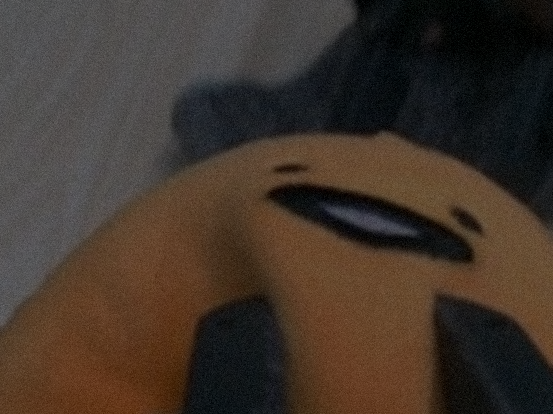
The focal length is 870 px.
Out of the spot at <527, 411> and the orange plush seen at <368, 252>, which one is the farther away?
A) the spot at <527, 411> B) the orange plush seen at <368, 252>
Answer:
B) the orange plush seen at <368, 252>
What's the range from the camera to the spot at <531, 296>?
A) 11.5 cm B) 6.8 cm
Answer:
A) 11.5 cm
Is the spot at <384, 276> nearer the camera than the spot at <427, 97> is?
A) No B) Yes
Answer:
B) Yes
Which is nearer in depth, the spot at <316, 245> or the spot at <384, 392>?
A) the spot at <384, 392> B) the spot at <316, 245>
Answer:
A) the spot at <384, 392>
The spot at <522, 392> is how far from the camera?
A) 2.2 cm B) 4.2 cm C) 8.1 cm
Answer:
C) 8.1 cm
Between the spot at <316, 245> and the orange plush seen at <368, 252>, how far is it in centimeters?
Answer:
0.7 cm.
